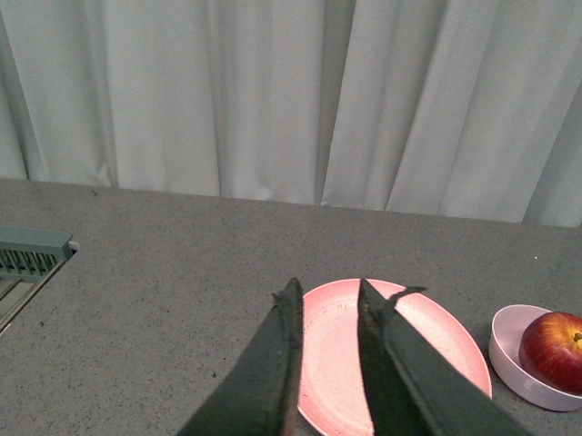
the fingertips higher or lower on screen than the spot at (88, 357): higher
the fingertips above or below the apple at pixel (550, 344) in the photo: above
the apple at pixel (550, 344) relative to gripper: right by 26.0 centimeters, down by 22.8 centimeters, forward by 18.0 centimeters
